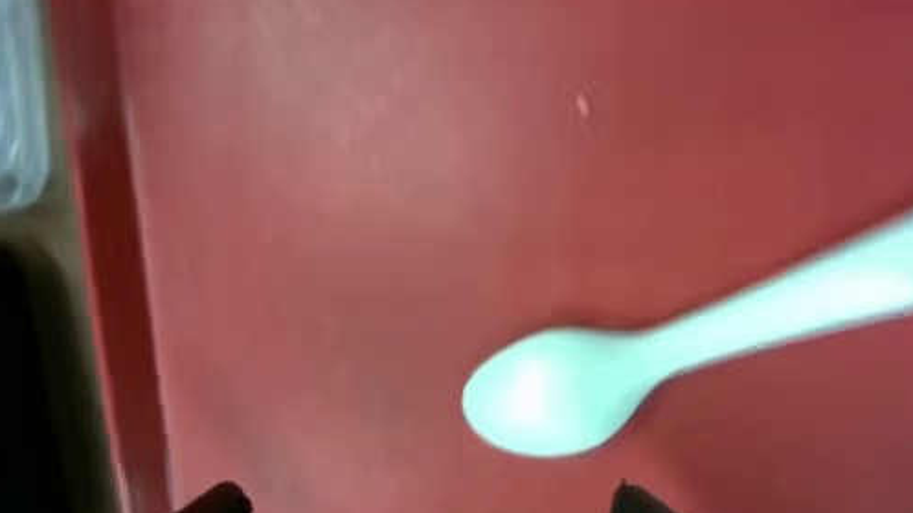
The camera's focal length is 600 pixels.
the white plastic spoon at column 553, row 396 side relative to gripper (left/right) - Right
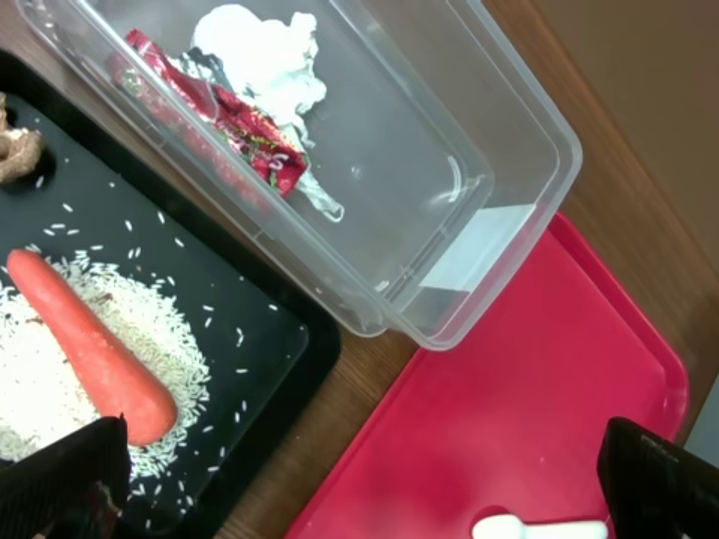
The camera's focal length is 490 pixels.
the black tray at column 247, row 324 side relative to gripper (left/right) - Left
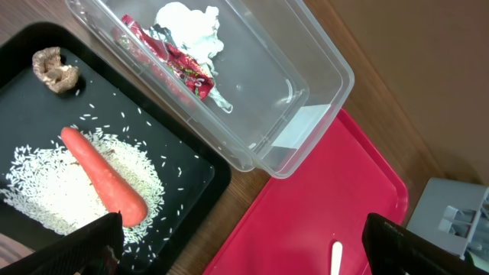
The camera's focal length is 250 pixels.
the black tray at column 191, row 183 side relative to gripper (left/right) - Left
